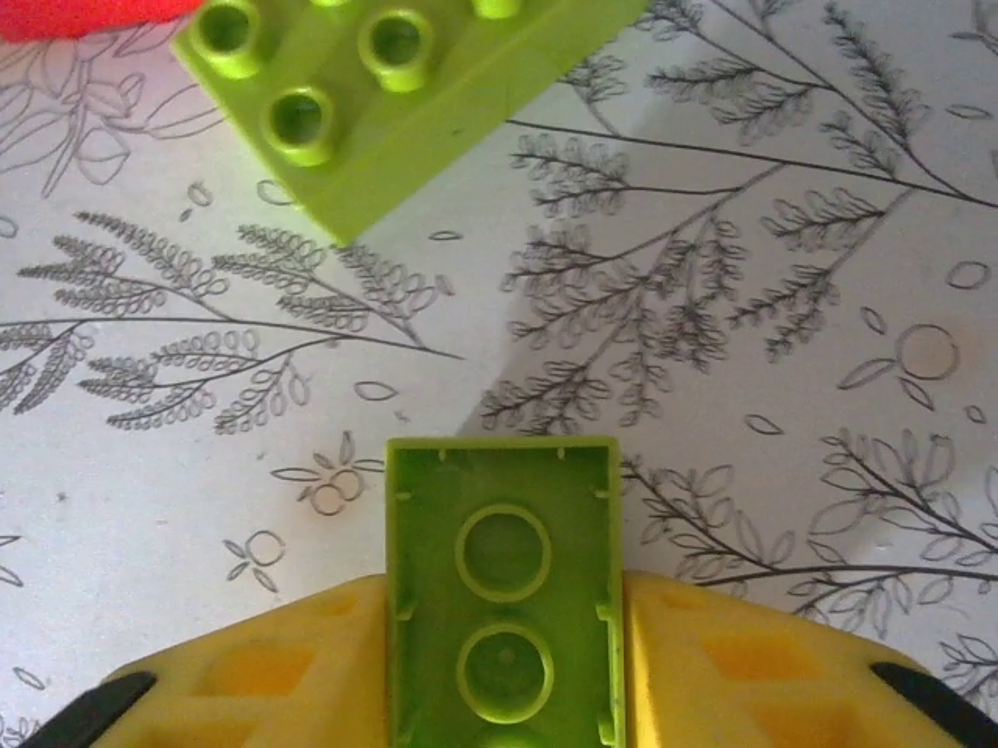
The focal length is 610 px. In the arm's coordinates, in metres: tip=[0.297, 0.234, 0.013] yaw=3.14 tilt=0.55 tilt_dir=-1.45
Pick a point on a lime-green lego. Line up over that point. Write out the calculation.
Lime-green lego: at (502, 532)
Going straight down, the gripper lands at: (511, 605)
Gap right in the image ≈ 0.000 m
Gap up in the image ≈ 0.013 m
Image right, in the arm's axes = (cos(yaw), sin(yaw)) = (cos(3.14), sin(3.14)) = (-1.000, 0.002)
Image up, in the arm's axes = (-sin(yaw), cos(yaw)) = (-0.002, -1.000)
Move = gap right * image right + gap up * image up = 0.000 * (-1.000, 0.002) + 0.013 * (-0.002, -1.000) = (0.000, -0.013) m
New position = tip + move = (0.297, 0.234) + (0.000, -0.013) = (0.297, 0.221) m
Distance to move = sqrt(0.000^2 + (-0.013)^2) = 0.013 m
Already lined up (within 0.02 m)? 0.013 < 0.02, so yes
